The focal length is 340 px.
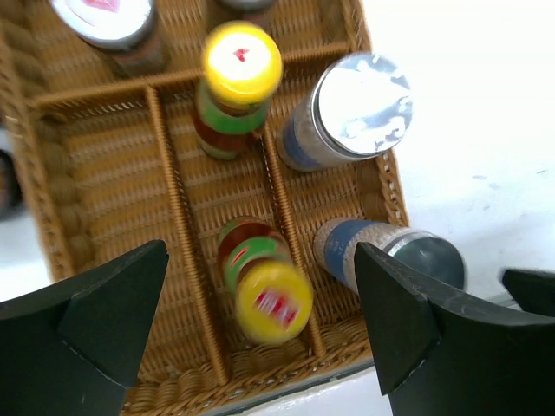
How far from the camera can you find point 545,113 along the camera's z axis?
391 millimetres

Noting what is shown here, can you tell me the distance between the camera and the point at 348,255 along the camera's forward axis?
9.85 inches

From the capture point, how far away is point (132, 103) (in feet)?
0.964

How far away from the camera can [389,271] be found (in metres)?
0.104

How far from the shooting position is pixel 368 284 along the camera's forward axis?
127 millimetres

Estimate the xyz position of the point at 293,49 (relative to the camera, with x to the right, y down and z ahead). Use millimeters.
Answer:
(22, -158, 332)

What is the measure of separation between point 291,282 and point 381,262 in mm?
43

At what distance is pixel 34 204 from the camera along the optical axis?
25.2 centimetres

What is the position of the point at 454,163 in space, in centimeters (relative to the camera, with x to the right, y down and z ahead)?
(20.4, -5.3, 37.5)

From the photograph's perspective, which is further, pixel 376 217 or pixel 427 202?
pixel 427 202

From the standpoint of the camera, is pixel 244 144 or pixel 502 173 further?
pixel 502 173

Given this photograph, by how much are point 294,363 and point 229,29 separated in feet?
0.864

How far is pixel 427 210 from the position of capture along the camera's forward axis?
37.3 centimetres

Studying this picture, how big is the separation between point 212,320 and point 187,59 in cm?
23.8

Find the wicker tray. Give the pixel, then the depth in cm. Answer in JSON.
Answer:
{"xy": [52, 216], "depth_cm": 25.7}

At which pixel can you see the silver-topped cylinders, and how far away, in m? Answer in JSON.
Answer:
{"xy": [360, 95], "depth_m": 0.190}

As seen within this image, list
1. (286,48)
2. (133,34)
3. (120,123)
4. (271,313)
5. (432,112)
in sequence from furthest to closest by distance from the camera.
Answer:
(432,112), (286,48), (120,123), (133,34), (271,313)

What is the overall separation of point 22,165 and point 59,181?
0.103ft

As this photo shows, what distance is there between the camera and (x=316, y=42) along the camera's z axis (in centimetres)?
33.5
